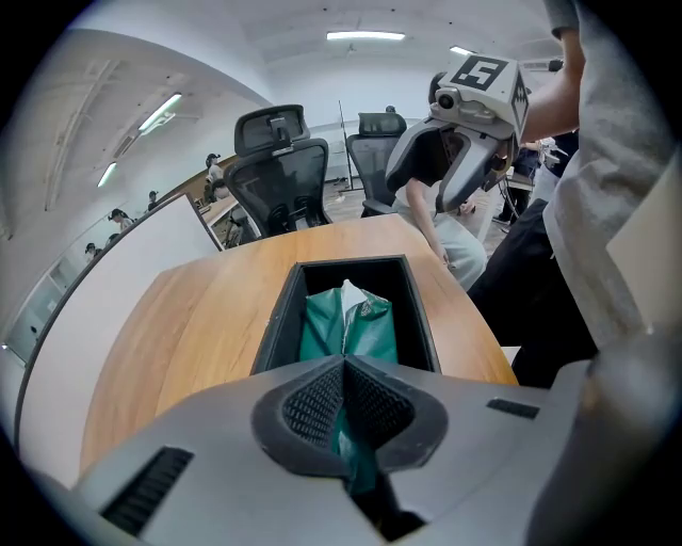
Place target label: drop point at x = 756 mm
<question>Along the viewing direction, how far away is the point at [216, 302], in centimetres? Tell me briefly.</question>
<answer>30.5 centimetres.</answer>
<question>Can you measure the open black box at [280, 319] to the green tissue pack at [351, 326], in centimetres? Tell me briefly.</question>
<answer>Around 6.3 centimetres, point to point.</answer>
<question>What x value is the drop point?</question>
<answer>The drop point's x value is 756 mm.</answer>
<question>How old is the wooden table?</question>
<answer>I can't tell the table's age from the photo.</answer>
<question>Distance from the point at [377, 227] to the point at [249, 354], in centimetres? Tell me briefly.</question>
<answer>Estimated: 39.5 centimetres.</answer>
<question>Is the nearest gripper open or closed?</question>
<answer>The nearest gripper looks closed, with its fingertips meeting at the far end.</answer>
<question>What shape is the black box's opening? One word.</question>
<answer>Rectangular</answer>
